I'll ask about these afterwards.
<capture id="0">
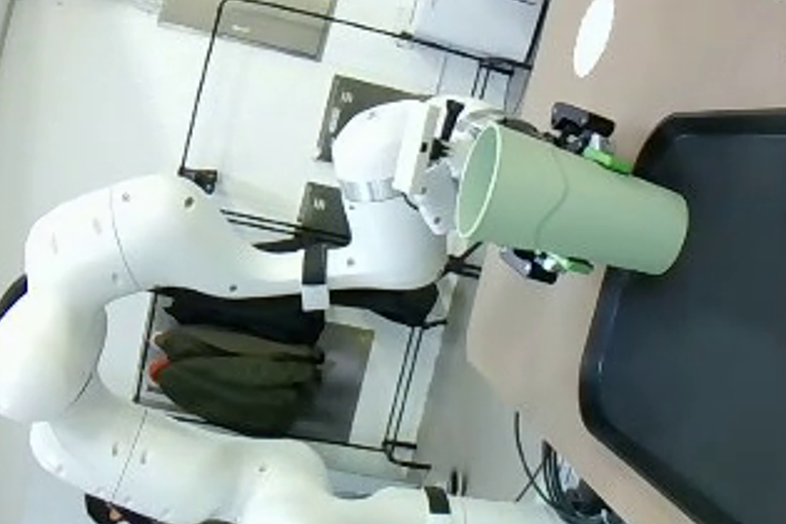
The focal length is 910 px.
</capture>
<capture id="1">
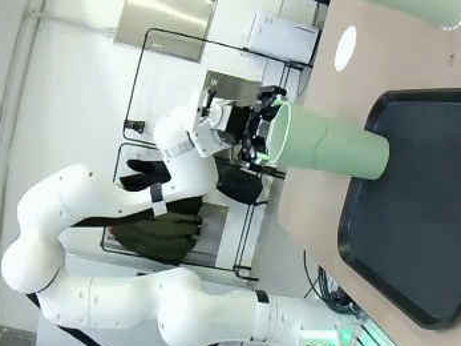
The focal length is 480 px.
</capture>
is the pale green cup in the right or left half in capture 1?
Right
